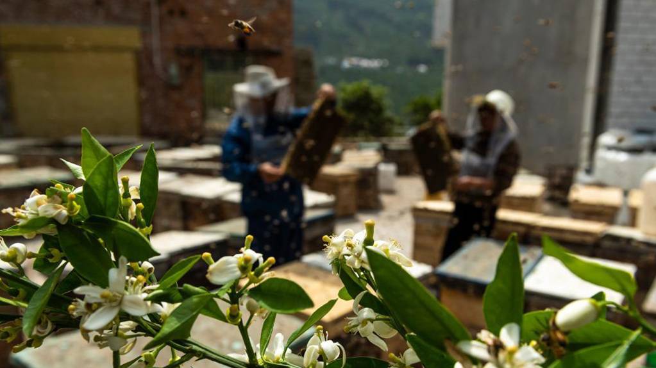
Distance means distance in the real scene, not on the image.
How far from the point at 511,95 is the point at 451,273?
6.81 m

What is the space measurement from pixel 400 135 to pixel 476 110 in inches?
703

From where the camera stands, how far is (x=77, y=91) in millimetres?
11398

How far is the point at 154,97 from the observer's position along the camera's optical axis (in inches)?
443

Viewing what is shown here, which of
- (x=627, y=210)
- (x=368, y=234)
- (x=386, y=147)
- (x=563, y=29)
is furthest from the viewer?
(x=386, y=147)

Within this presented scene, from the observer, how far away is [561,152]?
25.1 ft

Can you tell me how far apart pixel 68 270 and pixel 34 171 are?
2.23m

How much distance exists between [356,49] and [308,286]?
210ft

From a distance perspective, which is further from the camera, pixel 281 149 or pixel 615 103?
pixel 615 103

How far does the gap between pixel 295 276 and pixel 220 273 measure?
193cm

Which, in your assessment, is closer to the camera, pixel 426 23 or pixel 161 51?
pixel 161 51

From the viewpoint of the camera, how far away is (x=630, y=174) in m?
5.98

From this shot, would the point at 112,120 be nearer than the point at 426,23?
Yes

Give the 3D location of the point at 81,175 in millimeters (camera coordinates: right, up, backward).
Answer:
(-244, 9, -495)

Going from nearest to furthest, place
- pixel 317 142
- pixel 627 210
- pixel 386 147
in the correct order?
1. pixel 317 142
2. pixel 627 210
3. pixel 386 147

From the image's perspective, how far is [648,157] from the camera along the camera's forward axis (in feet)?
19.3

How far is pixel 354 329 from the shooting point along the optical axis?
50 centimetres

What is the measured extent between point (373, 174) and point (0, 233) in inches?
254

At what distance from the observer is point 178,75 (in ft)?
36.3

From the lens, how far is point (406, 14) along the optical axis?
2955 inches

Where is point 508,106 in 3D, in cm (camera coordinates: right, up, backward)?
(135, 58, -374)

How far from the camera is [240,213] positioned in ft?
14.4

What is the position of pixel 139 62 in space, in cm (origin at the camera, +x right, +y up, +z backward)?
(-422, 272, -1117)
